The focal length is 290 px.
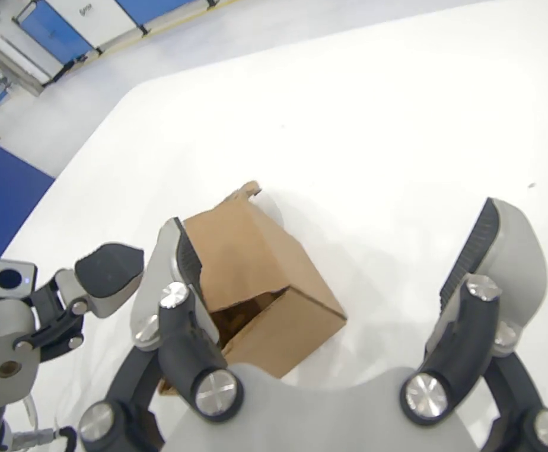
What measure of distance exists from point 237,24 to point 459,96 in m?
3.133

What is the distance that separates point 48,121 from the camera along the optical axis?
403.2 cm

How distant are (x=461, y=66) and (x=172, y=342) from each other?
13.02 inches

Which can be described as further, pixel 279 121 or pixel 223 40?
pixel 223 40

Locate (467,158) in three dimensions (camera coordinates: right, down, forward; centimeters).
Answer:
(15.4, -5.3, 20.1)

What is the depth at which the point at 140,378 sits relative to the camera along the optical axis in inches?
3.17

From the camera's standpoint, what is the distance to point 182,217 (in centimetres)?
34.3

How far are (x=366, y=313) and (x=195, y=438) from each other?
0.155 m

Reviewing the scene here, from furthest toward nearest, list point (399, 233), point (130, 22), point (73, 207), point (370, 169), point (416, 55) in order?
point (130, 22), point (73, 207), point (416, 55), point (370, 169), point (399, 233)

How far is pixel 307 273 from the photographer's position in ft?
0.619

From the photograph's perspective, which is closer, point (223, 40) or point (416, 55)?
point (416, 55)

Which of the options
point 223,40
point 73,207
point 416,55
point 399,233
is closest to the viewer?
point 399,233

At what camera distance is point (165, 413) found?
9.19 inches

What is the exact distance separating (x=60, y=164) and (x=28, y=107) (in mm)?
3229

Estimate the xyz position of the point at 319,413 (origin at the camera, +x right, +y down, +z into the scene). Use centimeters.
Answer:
(1.0, 3.7, 5.7)

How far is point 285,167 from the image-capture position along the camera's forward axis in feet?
0.978

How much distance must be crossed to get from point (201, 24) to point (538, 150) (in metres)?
3.971

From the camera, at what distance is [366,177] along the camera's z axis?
0.241m

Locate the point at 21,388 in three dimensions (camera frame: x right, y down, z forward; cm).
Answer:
(-14.6, 9.4, 18.0)

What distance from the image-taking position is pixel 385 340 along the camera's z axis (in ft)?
0.578

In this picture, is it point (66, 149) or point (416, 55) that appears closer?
point (416, 55)

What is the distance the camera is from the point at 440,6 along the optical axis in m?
1.376

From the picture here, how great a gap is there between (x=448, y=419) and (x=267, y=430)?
3.6 cm
